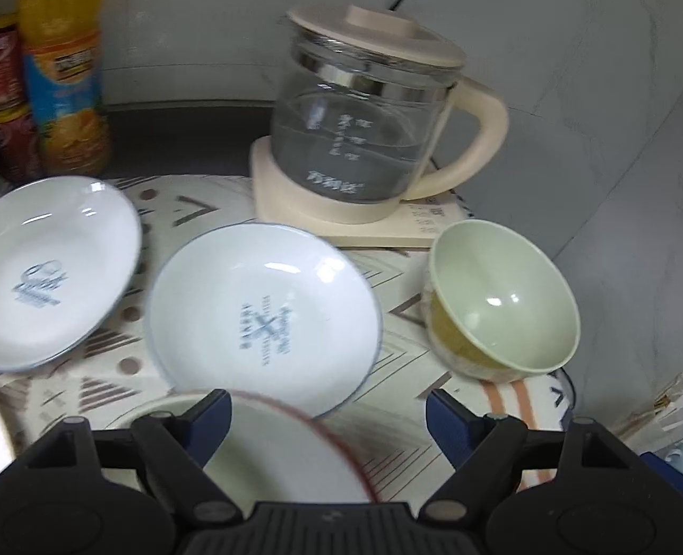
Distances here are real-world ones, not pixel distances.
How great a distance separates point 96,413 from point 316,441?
6.57 inches

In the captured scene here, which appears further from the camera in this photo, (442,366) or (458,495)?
(442,366)

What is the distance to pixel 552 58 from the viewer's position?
0.448 meters

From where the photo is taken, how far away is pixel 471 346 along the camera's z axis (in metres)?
0.257

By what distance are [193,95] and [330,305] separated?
0.296 metres

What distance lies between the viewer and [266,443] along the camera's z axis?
0.179 meters

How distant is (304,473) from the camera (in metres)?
0.176

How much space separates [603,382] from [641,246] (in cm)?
33.6

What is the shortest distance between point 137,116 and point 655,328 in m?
0.982

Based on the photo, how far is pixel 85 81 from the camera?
272 mm

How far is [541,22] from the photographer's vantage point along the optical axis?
397 millimetres

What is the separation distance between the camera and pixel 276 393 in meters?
0.268

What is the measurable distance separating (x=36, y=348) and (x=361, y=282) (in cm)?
26.4

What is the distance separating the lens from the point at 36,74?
0.771ft

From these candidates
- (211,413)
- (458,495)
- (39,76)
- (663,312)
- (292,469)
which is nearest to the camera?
(458,495)

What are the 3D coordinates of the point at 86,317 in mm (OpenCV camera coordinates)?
(-195, 28, 258)

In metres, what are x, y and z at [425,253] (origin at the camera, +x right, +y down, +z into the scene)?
(0.086, -0.025, 0.400)

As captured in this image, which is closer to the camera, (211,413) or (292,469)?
(211,413)

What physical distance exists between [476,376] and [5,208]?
0.438 m

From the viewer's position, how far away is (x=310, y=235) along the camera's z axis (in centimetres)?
32.7

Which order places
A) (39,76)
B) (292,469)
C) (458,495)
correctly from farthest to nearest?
1. (39,76)
2. (292,469)
3. (458,495)

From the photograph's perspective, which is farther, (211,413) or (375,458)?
(375,458)

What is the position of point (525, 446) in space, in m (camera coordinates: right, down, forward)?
(0.046, 0.041, 0.083)
